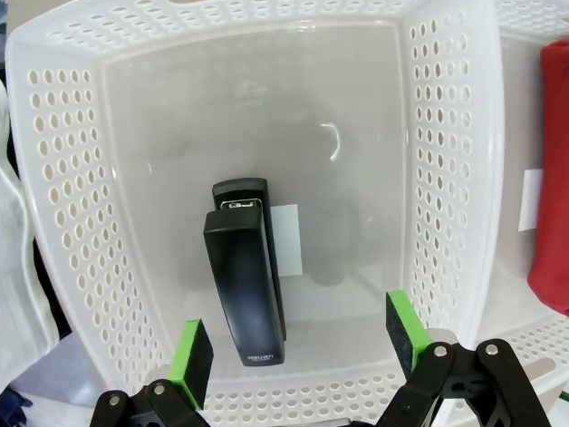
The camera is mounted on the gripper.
More than 20 inches between the camera and the surface at 14,241?

no

Along the camera's viewing axis, how much farther is the surface at 215,82 than the surface at 40,154? Roughly is fine. Spell it out.

two inches

Depth-wise, which is further back, the surface at 49,255 or the surface at 282,341?

the surface at 282,341

The surface at 108,193 vs the surface at 472,148: is the first one farther from the camera?

yes

I need the actual distance from the surface at 282,341 to the surface at 49,255, not the on-screen one. Roughly is fine. Spell it out.

six inches

